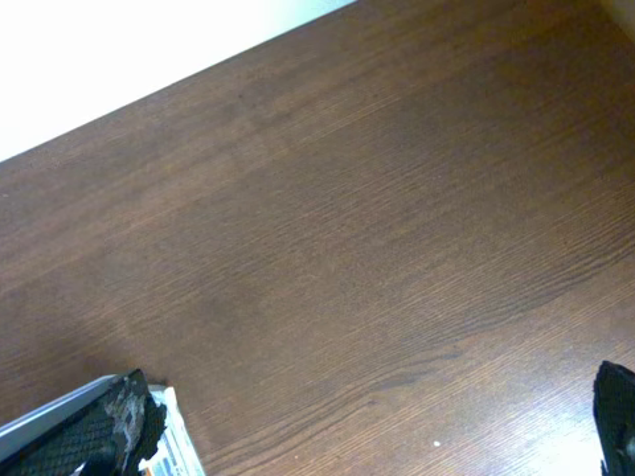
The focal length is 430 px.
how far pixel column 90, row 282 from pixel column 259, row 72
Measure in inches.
11.8 in

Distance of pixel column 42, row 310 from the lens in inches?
18.2 in

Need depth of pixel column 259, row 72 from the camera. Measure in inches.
20.4 in

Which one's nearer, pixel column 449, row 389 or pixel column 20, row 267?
Pixel column 449, row 389

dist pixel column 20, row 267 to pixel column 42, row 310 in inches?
2.1 in

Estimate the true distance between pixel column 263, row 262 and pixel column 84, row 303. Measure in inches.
7.4 in

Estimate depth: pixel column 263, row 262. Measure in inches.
17.9 in

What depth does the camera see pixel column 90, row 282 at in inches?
18.3 in

